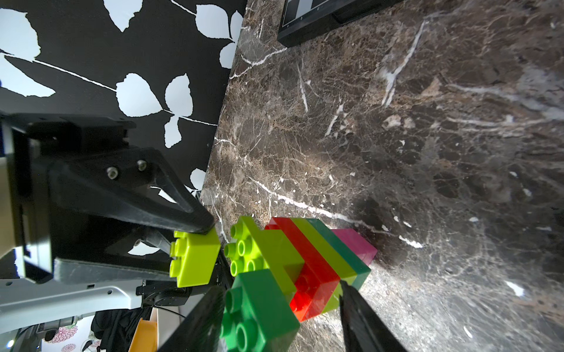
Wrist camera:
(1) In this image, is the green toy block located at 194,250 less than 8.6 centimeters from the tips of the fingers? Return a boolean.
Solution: True
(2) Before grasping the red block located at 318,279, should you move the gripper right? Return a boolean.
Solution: True
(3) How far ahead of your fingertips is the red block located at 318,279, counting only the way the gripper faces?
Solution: 0.8 inches
